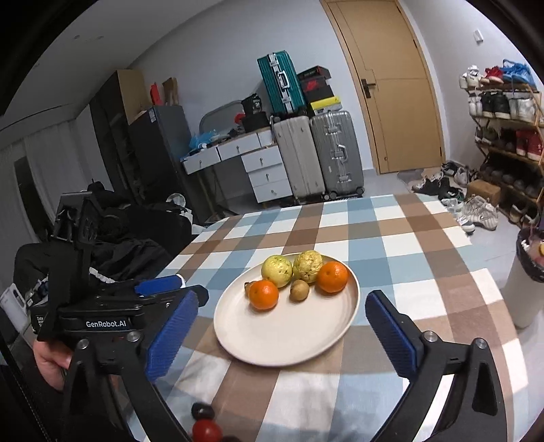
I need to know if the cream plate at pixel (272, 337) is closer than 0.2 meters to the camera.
No
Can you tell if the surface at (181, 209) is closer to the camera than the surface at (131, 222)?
No
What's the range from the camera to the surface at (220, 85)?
1.84 meters
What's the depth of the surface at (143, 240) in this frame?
0.69 meters
